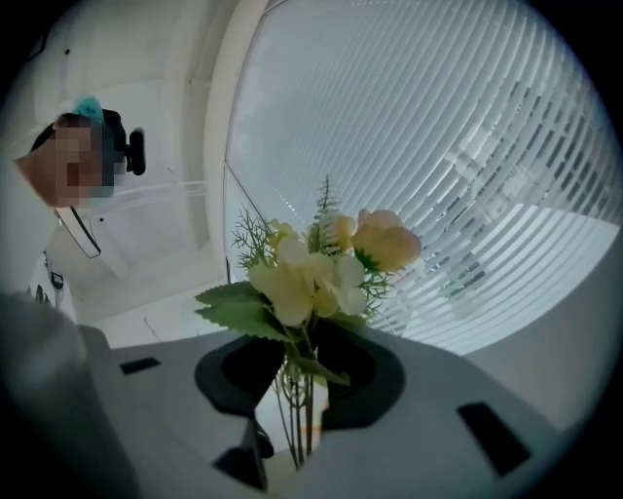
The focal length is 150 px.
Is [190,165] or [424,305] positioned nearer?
[424,305]

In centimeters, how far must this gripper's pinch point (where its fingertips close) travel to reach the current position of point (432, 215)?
29.1

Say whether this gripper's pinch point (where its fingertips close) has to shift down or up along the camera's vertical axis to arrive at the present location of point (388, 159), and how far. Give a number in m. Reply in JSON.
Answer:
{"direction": "up", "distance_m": 0.233}

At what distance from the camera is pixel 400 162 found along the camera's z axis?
240 millimetres

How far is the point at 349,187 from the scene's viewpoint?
343 millimetres

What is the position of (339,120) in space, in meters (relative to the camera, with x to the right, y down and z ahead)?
(0.073, -0.316, 0.297)

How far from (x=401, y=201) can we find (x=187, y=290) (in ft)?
10.005

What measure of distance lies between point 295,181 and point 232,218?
845 mm

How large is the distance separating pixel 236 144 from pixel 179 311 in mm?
2584

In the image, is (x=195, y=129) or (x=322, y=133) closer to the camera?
(x=322, y=133)

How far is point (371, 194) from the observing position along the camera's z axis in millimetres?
310

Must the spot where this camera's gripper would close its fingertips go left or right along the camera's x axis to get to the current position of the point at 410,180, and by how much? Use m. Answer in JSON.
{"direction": "right", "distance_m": 0.203}

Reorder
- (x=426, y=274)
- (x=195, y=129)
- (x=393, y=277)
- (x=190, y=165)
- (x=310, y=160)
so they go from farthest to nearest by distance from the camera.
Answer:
1. (x=190, y=165)
2. (x=195, y=129)
3. (x=310, y=160)
4. (x=393, y=277)
5. (x=426, y=274)

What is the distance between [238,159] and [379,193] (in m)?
0.851

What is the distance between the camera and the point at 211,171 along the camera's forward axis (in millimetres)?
1315

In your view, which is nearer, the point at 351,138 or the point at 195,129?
the point at 351,138

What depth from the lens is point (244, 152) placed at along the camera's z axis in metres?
0.692

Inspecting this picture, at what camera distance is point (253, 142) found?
60.7 centimetres

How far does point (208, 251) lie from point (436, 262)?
3.282 metres

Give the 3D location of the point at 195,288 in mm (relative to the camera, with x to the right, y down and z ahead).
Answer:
(-1988, 724, 2129)

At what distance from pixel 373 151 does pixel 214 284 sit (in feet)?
9.237

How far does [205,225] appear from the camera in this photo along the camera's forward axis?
92.90 inches

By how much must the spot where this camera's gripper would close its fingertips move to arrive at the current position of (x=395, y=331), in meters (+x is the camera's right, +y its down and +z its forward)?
(0.247, 0.184, 0.238)

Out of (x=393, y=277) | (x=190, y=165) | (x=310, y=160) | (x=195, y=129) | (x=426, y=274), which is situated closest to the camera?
(x=426, y=274)

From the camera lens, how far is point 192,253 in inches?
97.60

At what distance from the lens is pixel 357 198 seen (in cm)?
33.7

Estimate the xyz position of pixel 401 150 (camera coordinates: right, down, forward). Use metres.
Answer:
(0.180, -0.189, 0.231)
